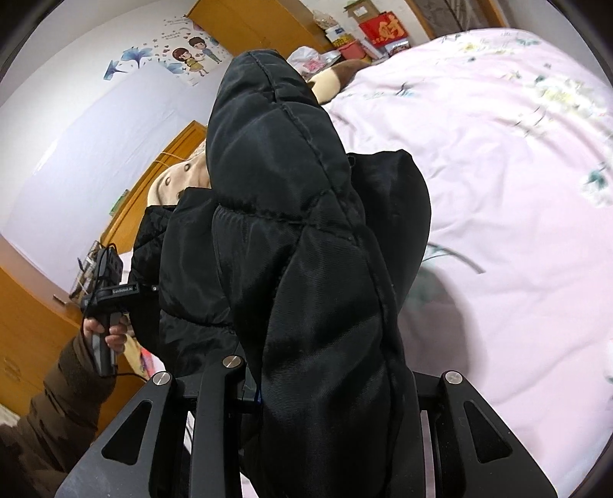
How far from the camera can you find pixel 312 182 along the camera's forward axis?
0.217 feet

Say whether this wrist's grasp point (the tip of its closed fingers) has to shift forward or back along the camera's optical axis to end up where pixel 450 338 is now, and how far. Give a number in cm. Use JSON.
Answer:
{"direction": "forward", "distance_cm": 4.3}

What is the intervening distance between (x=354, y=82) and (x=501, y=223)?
0.840 meters

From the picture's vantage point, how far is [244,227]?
7.3 centimetres

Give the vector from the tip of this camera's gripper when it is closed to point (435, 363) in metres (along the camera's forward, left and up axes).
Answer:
(0.039, -0.114, -0.057)

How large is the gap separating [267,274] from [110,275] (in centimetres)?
42.9

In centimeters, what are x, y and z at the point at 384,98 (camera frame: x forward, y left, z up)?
(44.2, -18.8, 37.7)

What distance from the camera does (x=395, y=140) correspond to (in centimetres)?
35.7

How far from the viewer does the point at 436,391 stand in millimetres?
63

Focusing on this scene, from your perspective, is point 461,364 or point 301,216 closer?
point 301,216

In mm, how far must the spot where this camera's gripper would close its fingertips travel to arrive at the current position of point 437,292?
148

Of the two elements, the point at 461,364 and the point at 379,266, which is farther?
the point at 461,364

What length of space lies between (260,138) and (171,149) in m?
1.689

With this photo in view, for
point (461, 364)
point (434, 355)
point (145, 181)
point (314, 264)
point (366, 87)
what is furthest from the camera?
point (145, 181)

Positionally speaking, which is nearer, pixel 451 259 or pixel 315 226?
pixel 315 226

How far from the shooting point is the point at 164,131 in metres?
1.355

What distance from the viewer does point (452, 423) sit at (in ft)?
0.148

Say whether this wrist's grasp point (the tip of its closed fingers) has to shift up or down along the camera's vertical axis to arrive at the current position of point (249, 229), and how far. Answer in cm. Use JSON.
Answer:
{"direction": "up", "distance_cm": 4.5}

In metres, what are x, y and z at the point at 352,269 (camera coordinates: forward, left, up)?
(0.061, -0.012, -0.003)

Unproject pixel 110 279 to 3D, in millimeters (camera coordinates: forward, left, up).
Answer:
(322, 356, -40)

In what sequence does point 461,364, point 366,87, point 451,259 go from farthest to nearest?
point 366,87 → point 451,259 → point 461,364

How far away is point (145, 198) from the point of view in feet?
4.150

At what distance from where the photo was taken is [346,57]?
161.1cm

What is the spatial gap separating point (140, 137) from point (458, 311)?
1934mm

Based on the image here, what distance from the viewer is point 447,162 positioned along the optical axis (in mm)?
268

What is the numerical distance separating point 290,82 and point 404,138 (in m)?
0.342

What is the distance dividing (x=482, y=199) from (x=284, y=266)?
269 millimetres
